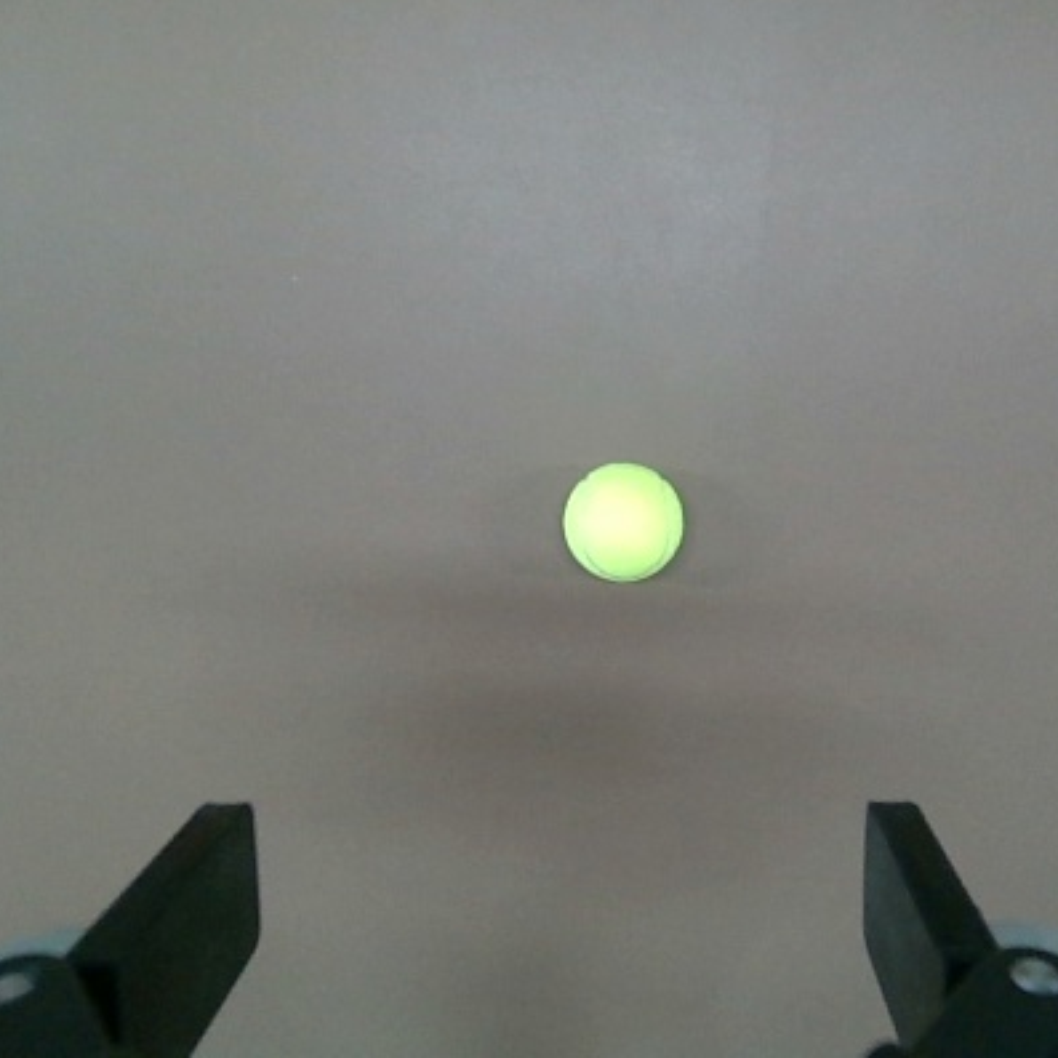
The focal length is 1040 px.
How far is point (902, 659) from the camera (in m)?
0.613
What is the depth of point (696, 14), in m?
0.583
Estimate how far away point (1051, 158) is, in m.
0.586
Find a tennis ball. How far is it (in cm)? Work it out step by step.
Position in the image: (624, 523)
Edges: (563, 523), (683, 523)
Span in the image = 683 − 563 = 120 px
Physical span ≈ 6.6 cm
Depth = focal length × physical span / span in the image = 1040 × 6.6 / 120 = 57.2 cm
